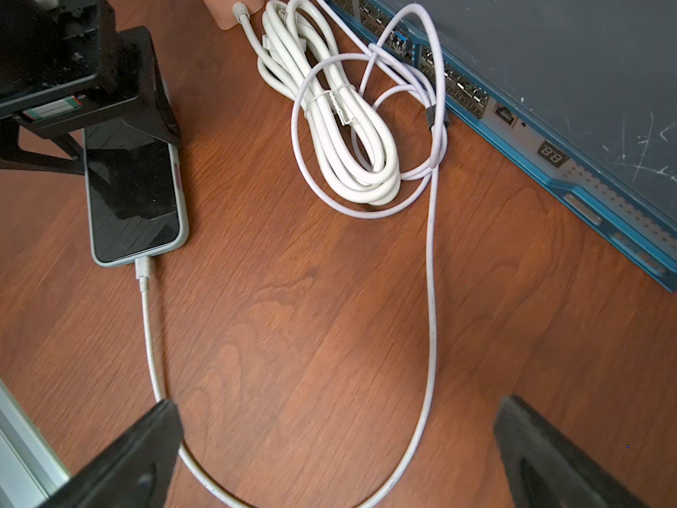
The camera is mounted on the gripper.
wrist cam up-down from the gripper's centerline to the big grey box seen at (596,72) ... up 8 centimeters
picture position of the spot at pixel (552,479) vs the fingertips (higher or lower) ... lower
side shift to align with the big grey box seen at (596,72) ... right 14 centimeters
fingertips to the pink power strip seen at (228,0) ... 33 centimeters
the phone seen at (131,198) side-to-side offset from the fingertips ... left 17 centimeters
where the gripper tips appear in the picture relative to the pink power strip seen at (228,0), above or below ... below
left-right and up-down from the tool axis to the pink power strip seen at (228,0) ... left 11 centimeters, up 13 centimeters
